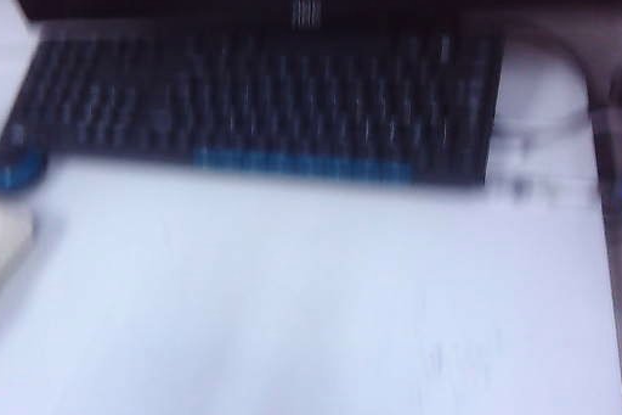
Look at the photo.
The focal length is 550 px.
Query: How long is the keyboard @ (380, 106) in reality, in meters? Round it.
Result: 0.44m
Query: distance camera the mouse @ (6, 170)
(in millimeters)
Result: 490mm
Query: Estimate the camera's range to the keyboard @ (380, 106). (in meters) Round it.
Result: 0.44m
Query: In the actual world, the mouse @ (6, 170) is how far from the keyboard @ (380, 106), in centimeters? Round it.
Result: 33cm
